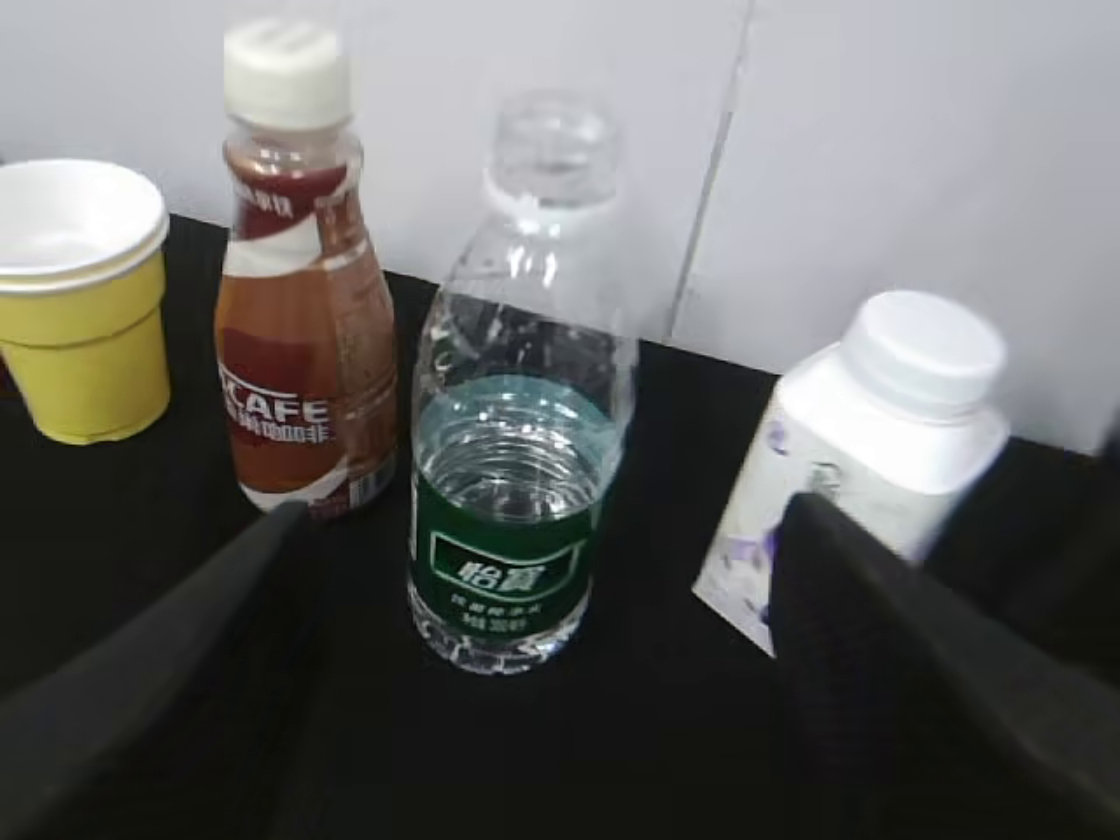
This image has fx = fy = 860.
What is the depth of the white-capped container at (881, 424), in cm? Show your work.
Real span: about 5.5 cm
Edge pixels: (768, 407), (936, 530)
Span in pixels = sqrt((936 - 768)^2 + (530 - 407)^2) = 208 px
Distance from the camera = focal length * real span / span in pixels = 860 * 5.5 / 208 = 22.7 cm
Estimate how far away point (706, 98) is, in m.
0.35
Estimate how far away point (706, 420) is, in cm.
37.0
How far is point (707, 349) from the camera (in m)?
0.41
